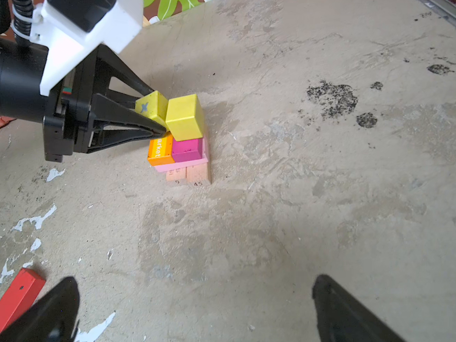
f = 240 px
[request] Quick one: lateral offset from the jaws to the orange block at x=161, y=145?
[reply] left by 3.3 cm
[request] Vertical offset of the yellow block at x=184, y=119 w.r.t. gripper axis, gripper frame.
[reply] up by 1.6 cm
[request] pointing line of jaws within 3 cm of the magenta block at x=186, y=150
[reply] yes
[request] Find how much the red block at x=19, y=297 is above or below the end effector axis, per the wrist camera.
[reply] down by 14.5 cm
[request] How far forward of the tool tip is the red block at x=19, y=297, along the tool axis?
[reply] 9.6 cm
